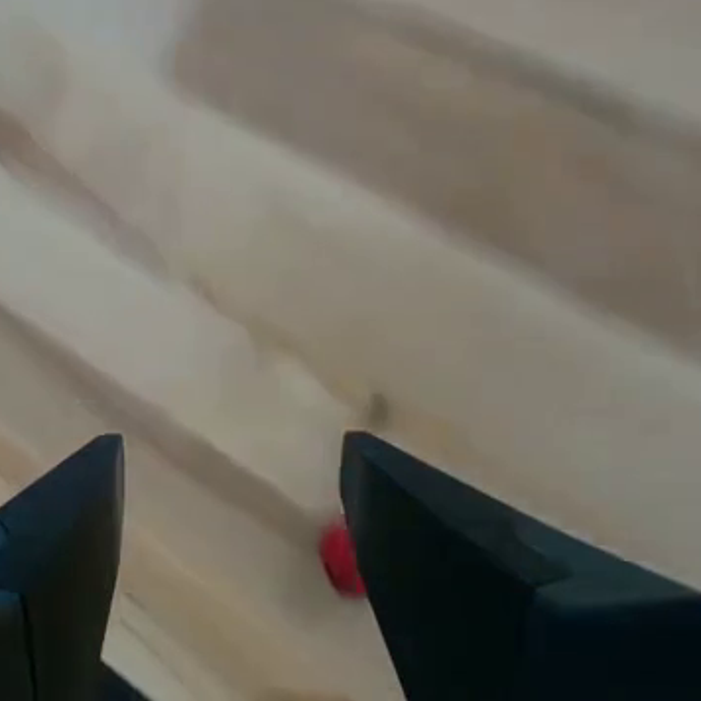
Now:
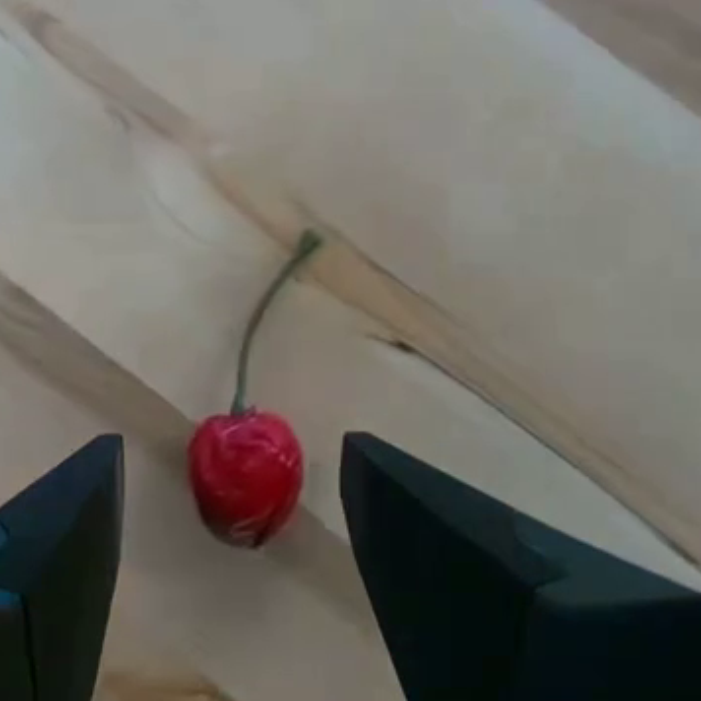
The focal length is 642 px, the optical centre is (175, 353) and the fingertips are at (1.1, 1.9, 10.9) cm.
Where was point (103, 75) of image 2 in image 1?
[243, 318]
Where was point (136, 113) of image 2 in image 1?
[266, 339]
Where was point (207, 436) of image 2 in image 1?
[326, 529]
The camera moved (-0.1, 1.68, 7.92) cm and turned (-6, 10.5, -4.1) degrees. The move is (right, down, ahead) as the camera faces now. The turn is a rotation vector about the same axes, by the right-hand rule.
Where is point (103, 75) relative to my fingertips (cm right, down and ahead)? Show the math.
In image 1: (243, 318)
Lens distortion: small
With the camera's turn undone = (243, 318) rotated by (6, -10.5, 4.1) degrees = (130, 251)
Shift in y = 251 - 75 = 176 px
Pixels from centre = 251 - 353 = -102 px
Depth = (focal length · move down - pixels from centre · move ahead) / shift = (642 · 1.68 - (-102) · 7.92) / 176 = (1078.56 - (-807.84)) / 176 = 1886.4 / 176 = 10.7 cm
Right of the camera = (x - centre x) · depth / focal length = (103 - 175) · 10.7 / 642 = -1.2 cm
Down from the camera = (y - centre y) · depth / focal length = (75 - 353) · 10.7 / 642 = -4.6 cm
Offset = (right, down, depth) - fingertips = (-1.2, -4.6, 10.7) - (1.1, 1.9, 10.9) = (-2.3, -6.5, -0.2) cm
Would closing now pinch that exact spot? no
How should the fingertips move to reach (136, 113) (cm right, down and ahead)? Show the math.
In image 1: (266, 339)
Lens distortion: small
With the camera's turn undone = (266, 339) rotated by (6, -10.5, 4.1) degrees = (151, 274)
Shift in y = 274 - 113 = 161 px
Pixels from centre = 274 - 353 = -79 px
Depth = (focal length · move down - pixels from centre · move ahead) / shift = (642 · 1.68 - (-79) · 7.92) / 161 = (1078.56 - (-625.68)) / 161 = 1704.24 / 161 = 10.6 cm
Right of the camera = (x - centre x) · depth / focal length = (136 - 175) · 10.6 / 642 = -0.6 cm
Down from the camera = (y - centre y) · depth / focal length = (113 - 353) · 10.6 / 642 = -4.0 cm
Offset = (right, down, depth) - fingertips = (-0.6, -4.0, 10.6) - (1.1, 1.9, 10.9) = (-1.7, -5.9, -0.3) cm
Would closing now pinch that exact spot? no
